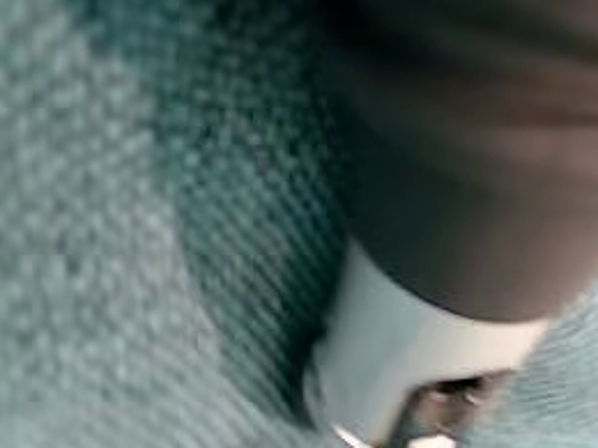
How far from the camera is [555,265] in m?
0.072

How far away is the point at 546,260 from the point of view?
7.2 cm

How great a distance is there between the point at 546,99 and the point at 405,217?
1.9 cm

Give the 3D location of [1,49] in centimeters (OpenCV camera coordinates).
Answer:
(-2.8, -1.7, 6.9)

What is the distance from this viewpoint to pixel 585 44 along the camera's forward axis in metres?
0.060

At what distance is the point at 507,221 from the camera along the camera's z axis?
0.068m

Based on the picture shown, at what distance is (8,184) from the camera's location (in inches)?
2.75

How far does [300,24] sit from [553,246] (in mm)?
37

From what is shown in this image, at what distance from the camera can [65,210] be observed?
0.073 meters

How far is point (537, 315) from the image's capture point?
3.00 inches

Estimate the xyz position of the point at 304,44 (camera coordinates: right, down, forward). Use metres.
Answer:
(0.001, -0.020, 0.080)

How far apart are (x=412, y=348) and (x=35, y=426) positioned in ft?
0.143

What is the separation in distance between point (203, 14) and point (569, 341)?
0.067 m

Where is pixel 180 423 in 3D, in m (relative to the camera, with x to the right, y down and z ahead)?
(-0.015, 0.025, 0.087)

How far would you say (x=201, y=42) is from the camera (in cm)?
7.7

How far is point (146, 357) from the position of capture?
82 millimetres

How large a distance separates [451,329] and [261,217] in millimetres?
26
